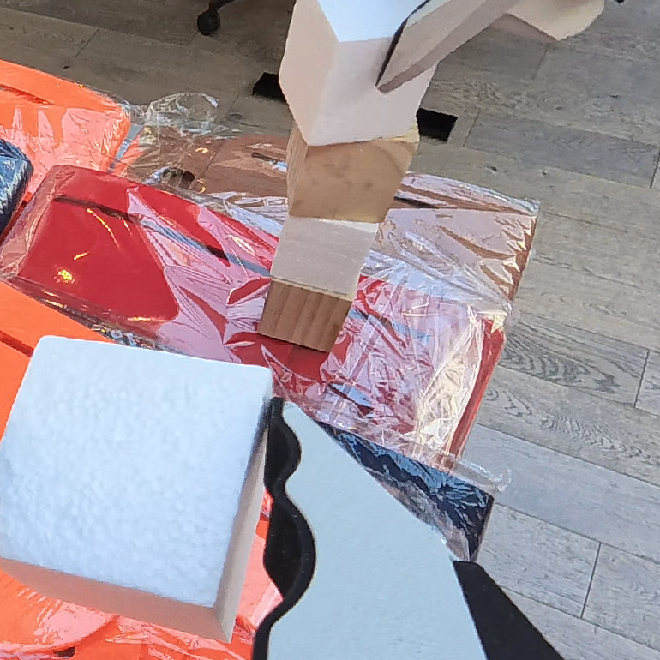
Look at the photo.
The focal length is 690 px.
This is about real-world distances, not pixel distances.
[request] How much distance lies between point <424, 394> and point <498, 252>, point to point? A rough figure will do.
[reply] 18cm
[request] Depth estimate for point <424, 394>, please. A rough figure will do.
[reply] 47cm
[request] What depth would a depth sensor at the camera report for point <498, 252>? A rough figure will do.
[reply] 61cm
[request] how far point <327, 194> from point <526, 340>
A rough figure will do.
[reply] 143cm
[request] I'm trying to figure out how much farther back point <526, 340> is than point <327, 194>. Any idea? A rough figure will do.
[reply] 136cm
